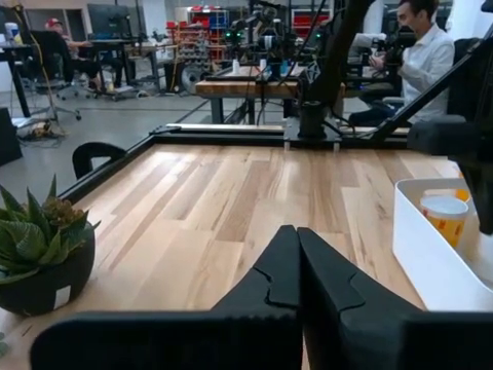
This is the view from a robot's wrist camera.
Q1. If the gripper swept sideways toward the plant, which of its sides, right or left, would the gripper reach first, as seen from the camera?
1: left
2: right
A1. 2

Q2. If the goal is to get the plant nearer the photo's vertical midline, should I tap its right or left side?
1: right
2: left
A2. 2

